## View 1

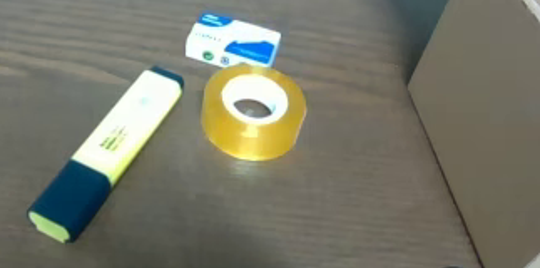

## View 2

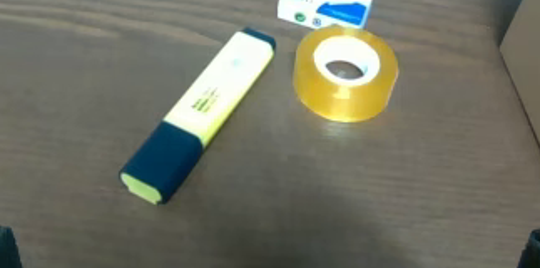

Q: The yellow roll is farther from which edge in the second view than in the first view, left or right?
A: left
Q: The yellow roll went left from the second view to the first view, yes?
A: yes
